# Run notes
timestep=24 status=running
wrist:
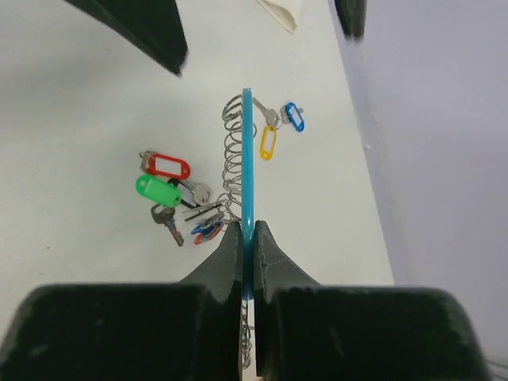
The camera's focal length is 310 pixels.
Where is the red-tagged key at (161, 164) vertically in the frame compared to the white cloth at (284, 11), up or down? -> Down.
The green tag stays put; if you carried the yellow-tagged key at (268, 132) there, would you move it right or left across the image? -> Left.
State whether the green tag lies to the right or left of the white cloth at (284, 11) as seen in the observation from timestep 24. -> Left.
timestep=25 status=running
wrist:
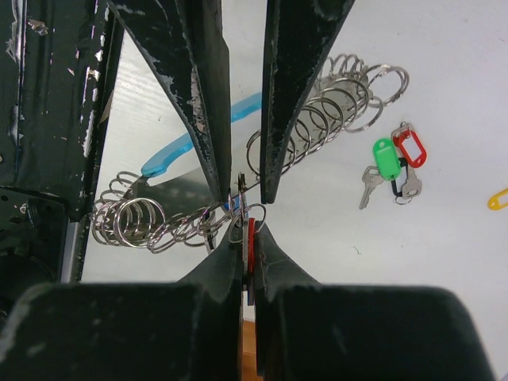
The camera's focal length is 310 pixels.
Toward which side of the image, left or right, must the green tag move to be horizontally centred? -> Left.
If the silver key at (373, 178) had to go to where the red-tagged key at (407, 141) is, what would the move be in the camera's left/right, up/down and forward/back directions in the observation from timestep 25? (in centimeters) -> Right by 3 cm, up by 4 cm, back by 2 cm.
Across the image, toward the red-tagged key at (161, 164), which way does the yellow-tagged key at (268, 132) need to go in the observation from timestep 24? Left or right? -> Left.
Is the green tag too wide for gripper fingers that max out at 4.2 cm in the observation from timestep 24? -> No.
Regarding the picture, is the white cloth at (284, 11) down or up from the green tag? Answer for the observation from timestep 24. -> Up.
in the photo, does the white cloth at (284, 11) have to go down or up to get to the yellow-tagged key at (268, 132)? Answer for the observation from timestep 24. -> Down.
